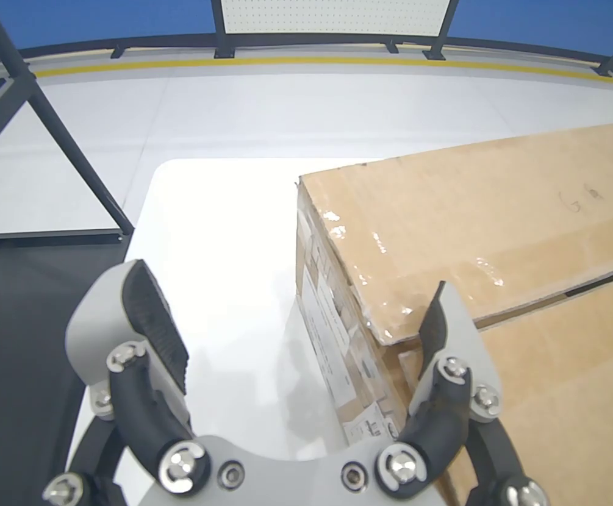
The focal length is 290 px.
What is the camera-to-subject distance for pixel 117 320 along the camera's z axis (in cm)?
8.5

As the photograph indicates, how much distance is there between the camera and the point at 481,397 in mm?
82

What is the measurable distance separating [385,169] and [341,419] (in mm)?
191

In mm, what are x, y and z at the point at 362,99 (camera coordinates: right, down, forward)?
(323, -889, 1745)

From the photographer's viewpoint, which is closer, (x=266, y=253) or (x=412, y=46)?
(x=266, y=253)

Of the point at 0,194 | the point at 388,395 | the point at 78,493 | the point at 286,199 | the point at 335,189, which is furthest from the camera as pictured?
the point at 0,194

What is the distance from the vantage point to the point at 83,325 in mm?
83

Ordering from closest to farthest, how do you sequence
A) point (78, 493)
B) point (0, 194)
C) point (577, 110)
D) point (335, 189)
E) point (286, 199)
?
1. point (78, 493)
2. point (335, 189)
3. point (286, 199)
4. point (0, 194)
5. point (577, 110)

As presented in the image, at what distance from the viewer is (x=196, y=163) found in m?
0.426

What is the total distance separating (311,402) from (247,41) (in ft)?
7.674

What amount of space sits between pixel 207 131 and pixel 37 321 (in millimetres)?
1260

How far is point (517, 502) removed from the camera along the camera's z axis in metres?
0.059

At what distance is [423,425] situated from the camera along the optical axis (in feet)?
0.228

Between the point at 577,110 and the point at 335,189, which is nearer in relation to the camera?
the point at 335,189

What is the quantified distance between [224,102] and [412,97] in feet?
3.608

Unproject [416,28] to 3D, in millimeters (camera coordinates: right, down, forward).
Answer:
(733, -1505, 2003)

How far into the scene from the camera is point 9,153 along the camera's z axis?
4.383 feet

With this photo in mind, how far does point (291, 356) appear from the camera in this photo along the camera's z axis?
0.922ft

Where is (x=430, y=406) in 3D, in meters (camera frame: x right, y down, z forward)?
(0.033, 0.041, 0.076)

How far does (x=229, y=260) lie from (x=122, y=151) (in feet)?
4.706

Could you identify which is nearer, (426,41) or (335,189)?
(335,189)

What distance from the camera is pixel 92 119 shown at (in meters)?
1.539

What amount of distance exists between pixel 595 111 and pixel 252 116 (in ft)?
7.284
